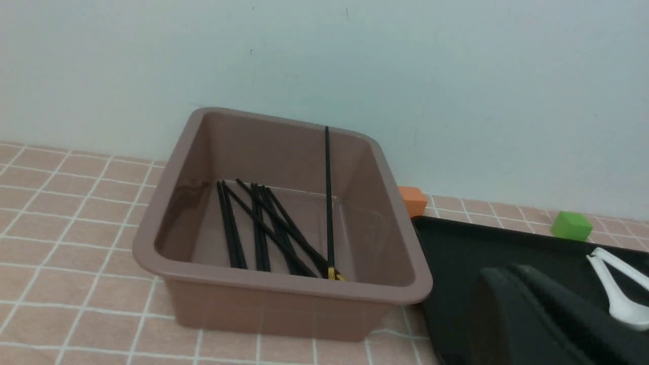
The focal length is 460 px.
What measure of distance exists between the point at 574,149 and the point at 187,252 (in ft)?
1.817

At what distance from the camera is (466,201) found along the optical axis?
0.691m

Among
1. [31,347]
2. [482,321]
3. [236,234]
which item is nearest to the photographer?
[482,321]

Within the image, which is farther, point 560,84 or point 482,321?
point 560,84

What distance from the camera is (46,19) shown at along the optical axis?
1.613ft

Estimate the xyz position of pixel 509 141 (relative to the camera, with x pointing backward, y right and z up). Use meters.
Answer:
(-0.645, 0.257, 0.065)

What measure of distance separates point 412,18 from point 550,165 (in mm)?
317

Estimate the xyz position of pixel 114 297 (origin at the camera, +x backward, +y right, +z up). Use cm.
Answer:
(-38.8, -17.9, -9.3)

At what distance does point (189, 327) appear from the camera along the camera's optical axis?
14.87 inches

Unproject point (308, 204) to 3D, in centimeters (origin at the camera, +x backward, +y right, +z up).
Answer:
(-58.0, -2.3, -2.1)

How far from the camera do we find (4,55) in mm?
508

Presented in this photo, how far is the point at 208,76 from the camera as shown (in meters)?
0.544

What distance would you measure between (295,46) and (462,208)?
334 mm

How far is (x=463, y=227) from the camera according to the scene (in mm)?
604

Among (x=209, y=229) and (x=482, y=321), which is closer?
(x=482, y=321)

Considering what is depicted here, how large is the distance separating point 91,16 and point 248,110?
19.6cm

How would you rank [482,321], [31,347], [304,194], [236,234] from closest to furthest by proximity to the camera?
[482,321] < [31,347] < [236,234] < [304,194]

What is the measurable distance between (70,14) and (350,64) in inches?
12.25

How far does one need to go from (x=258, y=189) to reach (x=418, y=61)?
25.4cm

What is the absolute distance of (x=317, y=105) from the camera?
1.905ft

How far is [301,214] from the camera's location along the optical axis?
1.833 ft

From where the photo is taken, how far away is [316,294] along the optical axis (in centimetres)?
33.0

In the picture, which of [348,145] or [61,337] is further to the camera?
[348,145]
